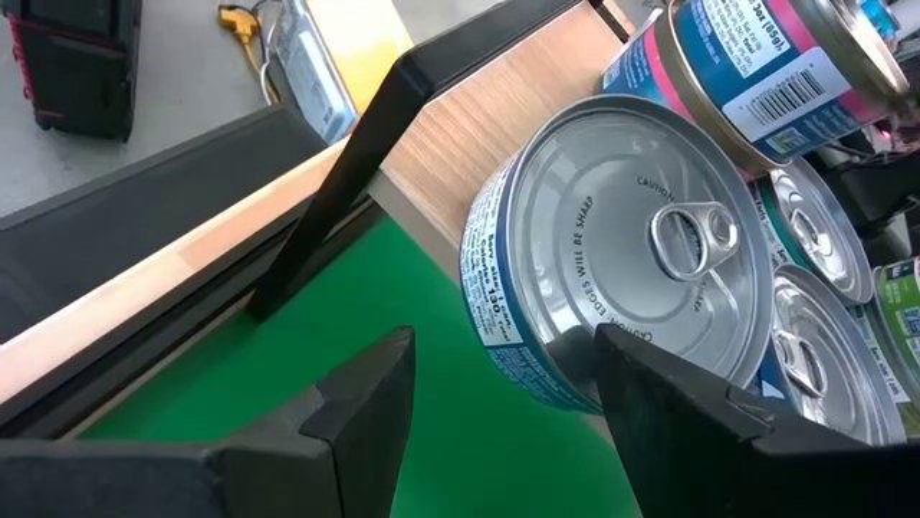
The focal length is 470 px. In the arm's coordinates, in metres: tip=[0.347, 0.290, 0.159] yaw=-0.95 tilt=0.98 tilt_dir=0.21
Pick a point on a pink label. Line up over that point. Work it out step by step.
Pink label: pixel (748, 79)
Going straight down, the gripper lands at: (507, 344)
Gap right in the picture ~ 0.080 m
Gap up in the picture ~ 0.099 m
Picture right, in the arm's axes = (cos(yaw), sin(yaw)) = (cos(-0.95), sin(-0.95)) = (0.582, -0.813)
Picture up, in the arm's axes = (-sin(yaw), cos(yaw)) = (0.813, 0.582)
Move = gap right * picture right + gap up * picture up = 0.080 * (0.582, -0.813) + 0.099 * (0.813, 0.582) = (0.127, -0.007) m
New position = tip + move = (0.347, 0.290) + (0.127, -0.007) = (0.474, 0.283) m
Distance to move = sqrt(0.127**2 + (-0.007)**2) = 0.127 m
Lined up before the move (within 0.02 m)? 0.127 >= 0.02, so no
